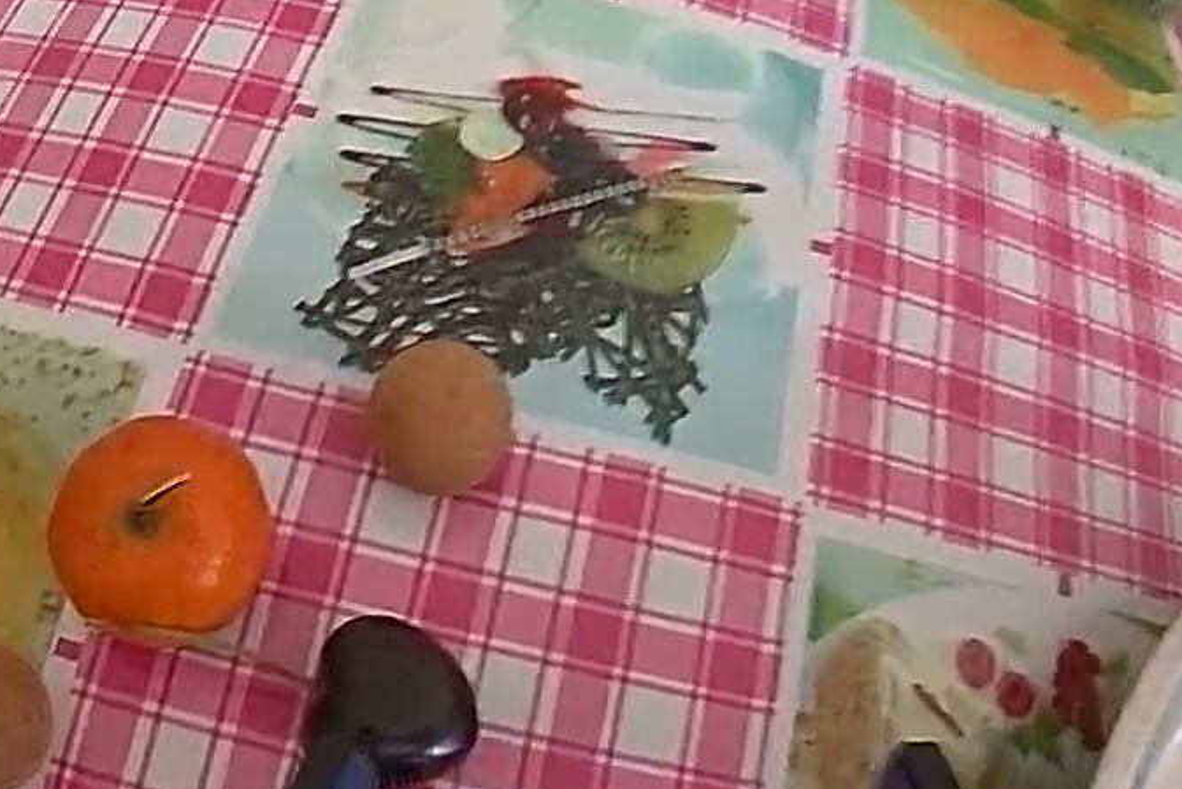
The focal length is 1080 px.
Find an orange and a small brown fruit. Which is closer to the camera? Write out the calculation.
Orange: pixel (158, 529), depth ~ 15.4 cm
Small brown fruit: pixel (441, 412), depth ~ 18.0 cm
Compare the depths: 15.4 < 18.0
Closer: orange
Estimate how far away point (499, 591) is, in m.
0.192
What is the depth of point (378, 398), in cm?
18.2
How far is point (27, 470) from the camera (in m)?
0.180
